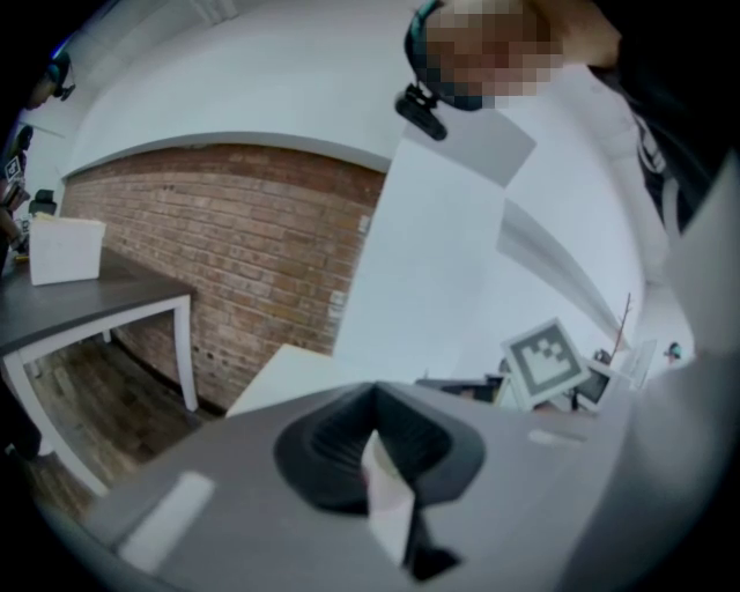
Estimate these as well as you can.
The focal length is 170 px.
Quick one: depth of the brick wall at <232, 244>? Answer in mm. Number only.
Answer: 589
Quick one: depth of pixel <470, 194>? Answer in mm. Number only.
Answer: 466
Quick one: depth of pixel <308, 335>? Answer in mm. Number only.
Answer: 675
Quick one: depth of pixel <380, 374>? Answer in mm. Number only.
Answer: 510
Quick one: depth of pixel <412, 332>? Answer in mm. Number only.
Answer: 513
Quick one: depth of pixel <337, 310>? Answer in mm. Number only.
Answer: 672
